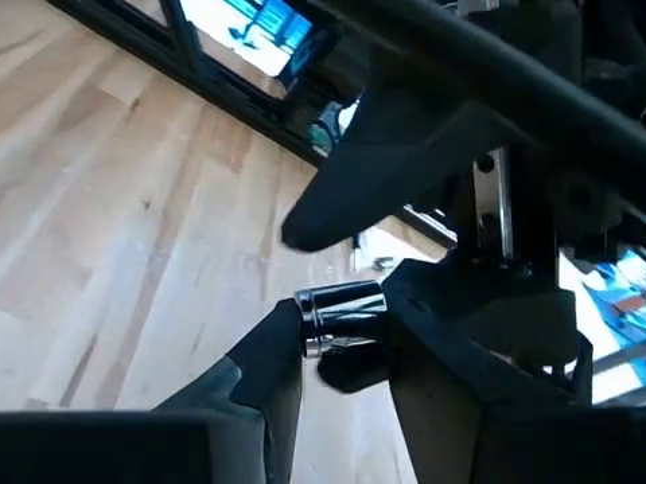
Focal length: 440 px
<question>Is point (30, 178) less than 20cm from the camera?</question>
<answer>nope</answer>
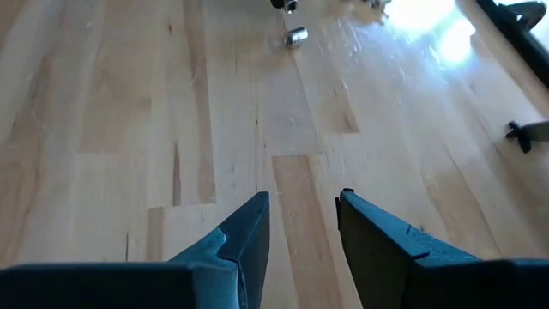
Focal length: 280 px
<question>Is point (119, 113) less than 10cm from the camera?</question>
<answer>nope</answer>
